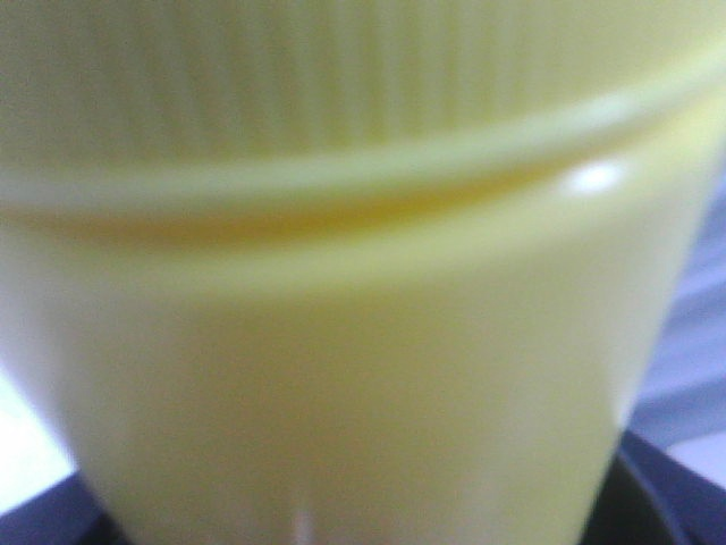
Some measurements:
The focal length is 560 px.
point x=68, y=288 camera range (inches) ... 2.6
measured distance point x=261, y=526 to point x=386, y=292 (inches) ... 1.3
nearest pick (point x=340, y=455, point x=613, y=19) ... point x=340, y=455
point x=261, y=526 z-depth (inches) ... 2.5
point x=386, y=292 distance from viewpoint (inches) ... 3.1
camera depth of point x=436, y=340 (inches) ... 2.7
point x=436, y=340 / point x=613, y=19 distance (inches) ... 5.1
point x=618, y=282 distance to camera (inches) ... 8.8
